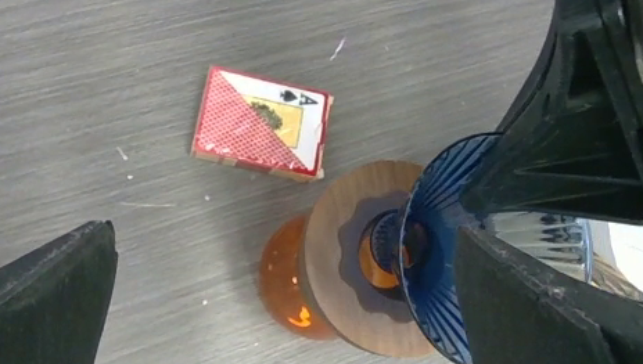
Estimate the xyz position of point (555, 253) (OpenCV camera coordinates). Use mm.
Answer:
(103, 32, 272)

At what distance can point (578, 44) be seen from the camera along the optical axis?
184 millimetres

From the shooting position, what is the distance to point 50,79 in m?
0.41

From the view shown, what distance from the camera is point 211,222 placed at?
42.5 centimetres

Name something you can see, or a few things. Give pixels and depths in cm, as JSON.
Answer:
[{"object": "card box", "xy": [262, 119], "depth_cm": 42.9}]

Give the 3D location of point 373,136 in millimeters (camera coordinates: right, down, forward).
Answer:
(40, -36, 473)

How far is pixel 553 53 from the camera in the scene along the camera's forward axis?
22.3cm

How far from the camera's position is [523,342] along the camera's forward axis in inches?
4.13

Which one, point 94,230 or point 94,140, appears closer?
point 94,230

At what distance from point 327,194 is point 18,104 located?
9.60 inches

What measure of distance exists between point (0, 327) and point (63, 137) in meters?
0.35

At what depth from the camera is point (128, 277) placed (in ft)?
1.32

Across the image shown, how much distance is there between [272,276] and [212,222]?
5.8cm

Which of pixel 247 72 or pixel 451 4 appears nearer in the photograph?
pixel 247 72

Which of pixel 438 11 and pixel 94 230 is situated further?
pixel 438 11

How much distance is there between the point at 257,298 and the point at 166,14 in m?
0.22

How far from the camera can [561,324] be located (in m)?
0.09

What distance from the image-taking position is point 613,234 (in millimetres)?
305
